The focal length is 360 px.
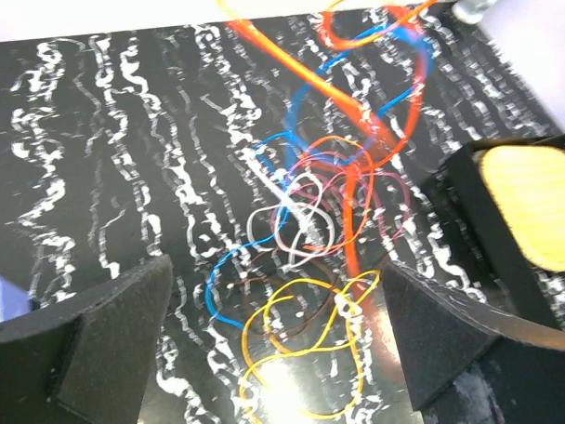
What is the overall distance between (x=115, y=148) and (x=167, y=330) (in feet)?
0.824

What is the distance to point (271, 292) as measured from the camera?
0.440m

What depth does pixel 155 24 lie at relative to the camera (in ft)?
1.940

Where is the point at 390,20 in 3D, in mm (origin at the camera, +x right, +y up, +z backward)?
(218, 384, -729)

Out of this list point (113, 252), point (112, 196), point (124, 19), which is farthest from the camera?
point (124, 19)

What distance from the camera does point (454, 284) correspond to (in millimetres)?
495

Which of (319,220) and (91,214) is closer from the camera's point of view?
(91,214)

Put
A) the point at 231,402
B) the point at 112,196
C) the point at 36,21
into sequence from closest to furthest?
the point at 231,402, the point at 112,196, the point at 36,21

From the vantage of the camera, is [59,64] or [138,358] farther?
[59,64]

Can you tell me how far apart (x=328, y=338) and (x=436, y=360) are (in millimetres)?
346

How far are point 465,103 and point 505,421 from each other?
27.65 inches

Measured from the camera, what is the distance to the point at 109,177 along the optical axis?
0.463 m

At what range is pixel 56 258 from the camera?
407 mm

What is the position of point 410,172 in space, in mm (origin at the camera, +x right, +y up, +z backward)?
(200, 62, -566)

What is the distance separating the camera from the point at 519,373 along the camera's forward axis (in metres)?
0.069

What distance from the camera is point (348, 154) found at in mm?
557

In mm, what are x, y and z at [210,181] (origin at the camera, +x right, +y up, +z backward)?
(-97, 40, -489)

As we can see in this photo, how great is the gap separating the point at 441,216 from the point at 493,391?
0.505m

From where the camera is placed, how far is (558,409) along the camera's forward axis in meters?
0.060

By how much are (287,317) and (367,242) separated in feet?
0.506

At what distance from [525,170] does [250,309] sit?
46.3cm

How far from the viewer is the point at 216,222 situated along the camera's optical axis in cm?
46.5
